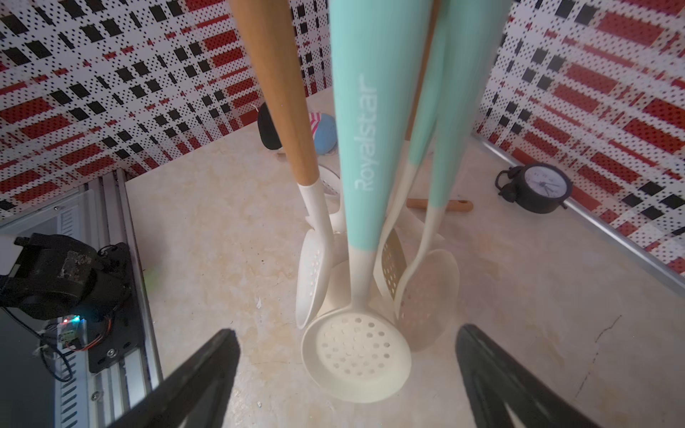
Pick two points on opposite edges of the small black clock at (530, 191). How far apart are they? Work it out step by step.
True size ≈ 9.0 cm
Edges: (524, 208), (542, 163)
Size in pixels = √((542 − 524)² + (208 − 163)²) = 48 px
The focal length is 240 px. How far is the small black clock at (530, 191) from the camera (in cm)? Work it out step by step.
Distance from the camera = focal length × true size / size in pixels = 240 × 9.0 / 48 = 45.0 cm
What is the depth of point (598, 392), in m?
0.314
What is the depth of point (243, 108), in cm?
65.6
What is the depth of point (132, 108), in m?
0.517
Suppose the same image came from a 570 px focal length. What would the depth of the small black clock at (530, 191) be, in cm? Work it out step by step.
Distance from the camera = focal length × true size / size in pixels = 570 × 9.0 / 48 = 106.9 cm
